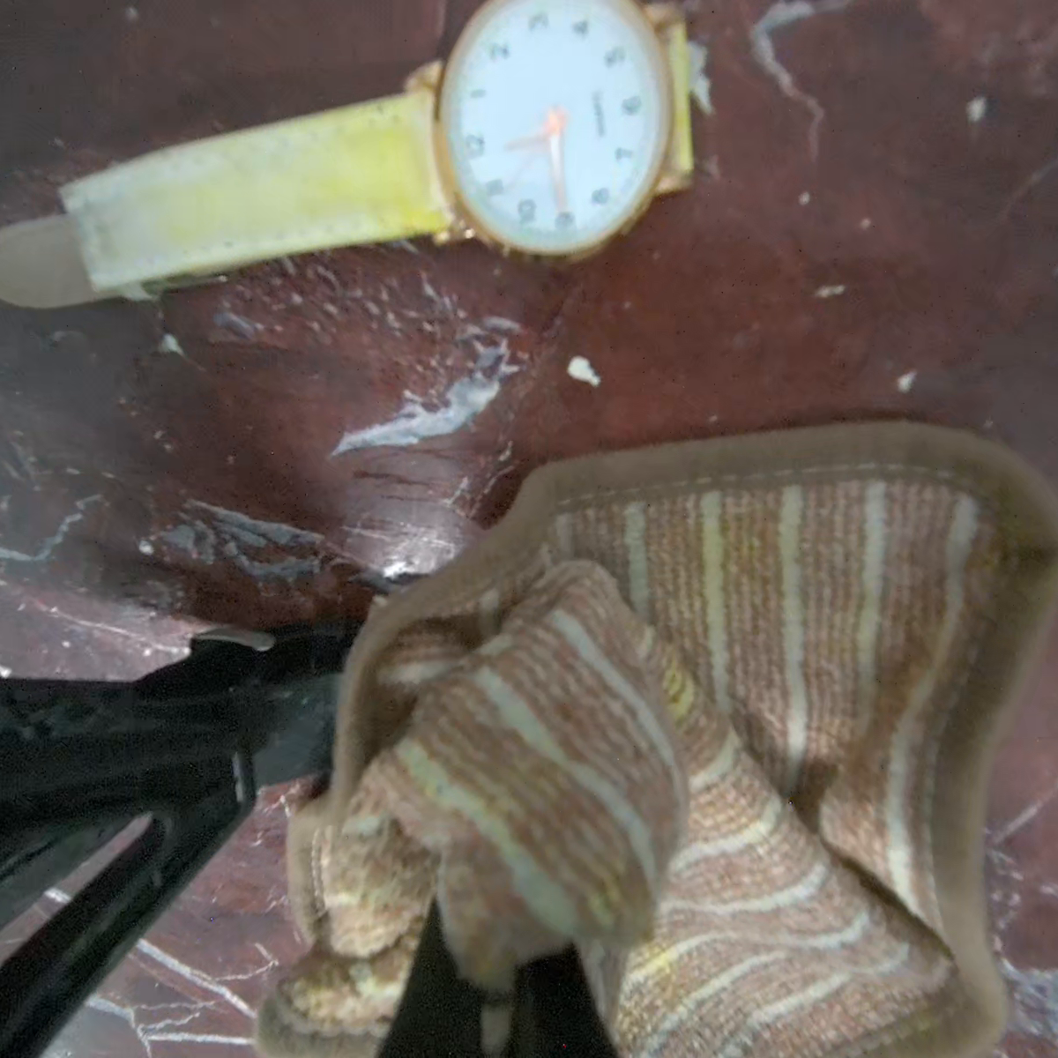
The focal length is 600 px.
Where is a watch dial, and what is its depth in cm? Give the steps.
Position in the image: (555, 119)
Edge pixels: (443, 126), (666, 126)
Apparent size = 666 - 443 = 223 px
Real size ≈ 2.9 cm
Depth = focal length * real size / apparent size = 600 * 2.9 / 223 = 7.8 cm
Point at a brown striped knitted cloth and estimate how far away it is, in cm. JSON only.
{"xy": [756, 718], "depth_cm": 10.9}
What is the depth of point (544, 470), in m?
0.105
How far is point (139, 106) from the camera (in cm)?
9.7
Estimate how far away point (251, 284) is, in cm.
10.4
